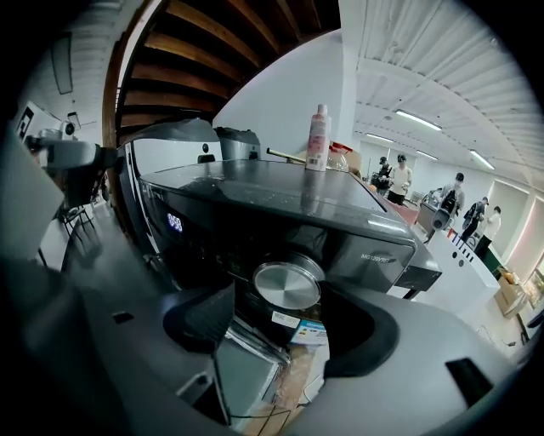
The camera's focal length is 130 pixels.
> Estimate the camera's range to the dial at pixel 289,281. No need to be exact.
Looks like 10 cm.
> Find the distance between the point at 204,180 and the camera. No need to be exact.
About 19 cm.
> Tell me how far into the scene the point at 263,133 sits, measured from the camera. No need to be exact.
137 cm from the camera.
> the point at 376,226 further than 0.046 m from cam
yes
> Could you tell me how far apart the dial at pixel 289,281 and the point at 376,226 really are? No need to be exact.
Close to 9 cm.
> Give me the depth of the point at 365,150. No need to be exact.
I'd estimate 406 cm.
